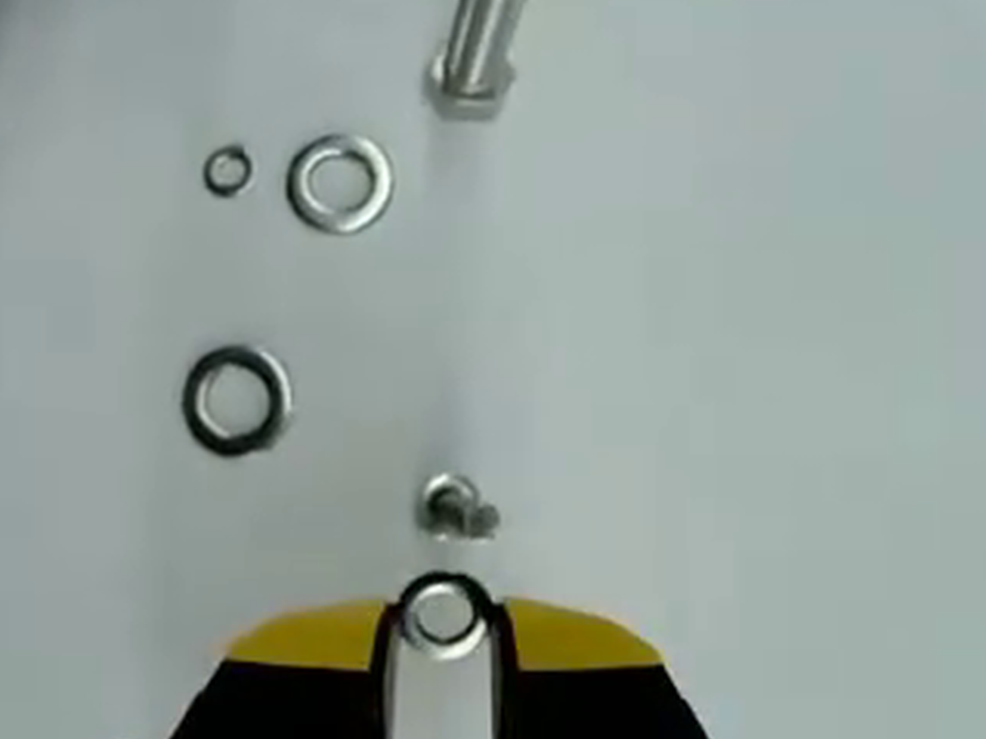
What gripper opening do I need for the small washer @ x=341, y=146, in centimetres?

3.6

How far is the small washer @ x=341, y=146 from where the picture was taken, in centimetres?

22.8

